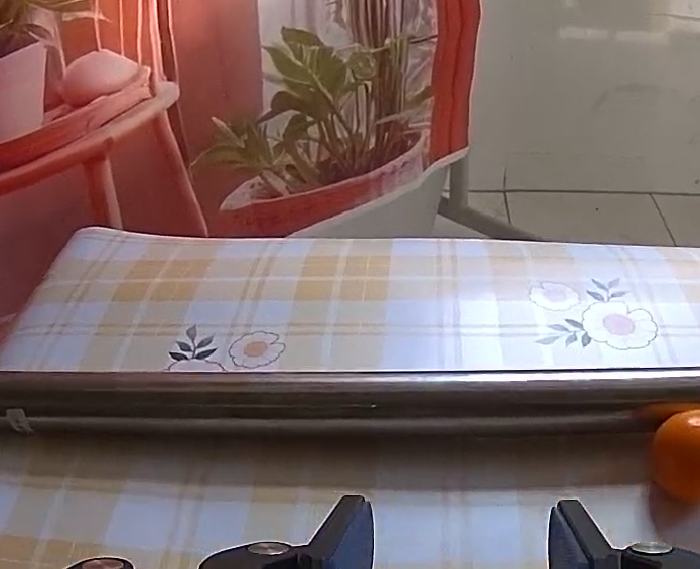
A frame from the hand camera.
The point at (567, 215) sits 138.4 centimetres from the camera.
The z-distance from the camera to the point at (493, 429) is 29.4 centimetres.
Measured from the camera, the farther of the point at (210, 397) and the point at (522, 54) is the point at (522, 54).
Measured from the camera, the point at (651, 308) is 37.1 centimetres away.
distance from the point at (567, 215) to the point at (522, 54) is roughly 31.9 centimetres
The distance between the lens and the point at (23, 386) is 31.3 centimetres.
